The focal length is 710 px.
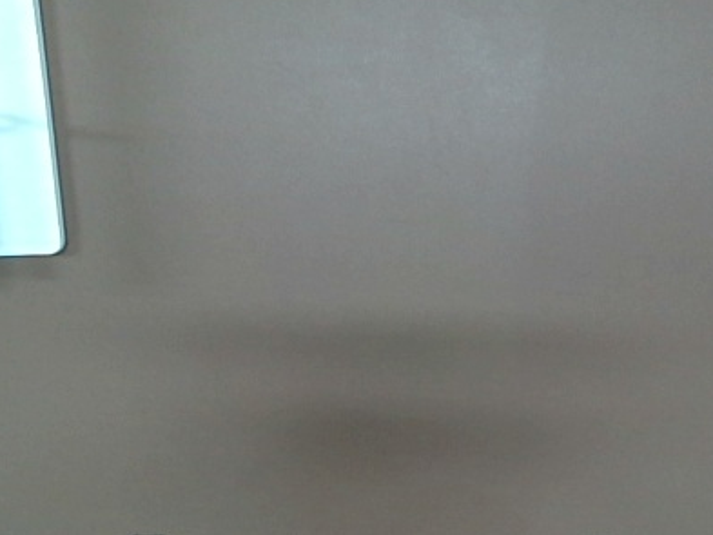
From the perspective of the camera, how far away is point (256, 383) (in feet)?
1.973

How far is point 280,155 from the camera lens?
0.573 metres

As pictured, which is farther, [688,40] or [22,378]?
[22,378]

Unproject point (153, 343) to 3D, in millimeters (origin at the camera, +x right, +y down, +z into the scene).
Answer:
(-169, 64, 606)

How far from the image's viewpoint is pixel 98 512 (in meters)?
0.632

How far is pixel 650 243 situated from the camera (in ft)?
1.811

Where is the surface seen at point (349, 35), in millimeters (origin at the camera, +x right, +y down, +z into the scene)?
(-5, -180, 554)

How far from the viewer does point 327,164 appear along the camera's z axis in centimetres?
57.0

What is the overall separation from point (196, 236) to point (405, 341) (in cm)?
19.1

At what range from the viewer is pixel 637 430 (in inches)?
22.60

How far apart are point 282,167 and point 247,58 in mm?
88

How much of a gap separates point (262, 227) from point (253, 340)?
9.5cm

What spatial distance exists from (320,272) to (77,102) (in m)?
0.235

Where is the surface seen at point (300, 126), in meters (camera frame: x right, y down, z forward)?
(-0.043, -0.112, 0.568)

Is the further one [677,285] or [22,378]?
[22,378]

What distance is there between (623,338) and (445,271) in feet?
0.520

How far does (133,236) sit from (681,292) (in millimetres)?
452

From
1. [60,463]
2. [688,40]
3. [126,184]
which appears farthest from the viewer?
[60,463]

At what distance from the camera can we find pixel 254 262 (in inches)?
23.12

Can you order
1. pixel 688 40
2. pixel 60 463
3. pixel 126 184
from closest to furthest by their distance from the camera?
pixel 688 40 → pixel 126 184 → pixel 60 463

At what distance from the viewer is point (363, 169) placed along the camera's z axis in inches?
22.35

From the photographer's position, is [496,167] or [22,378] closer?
[496,167]

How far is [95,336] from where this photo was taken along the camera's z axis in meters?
0.610
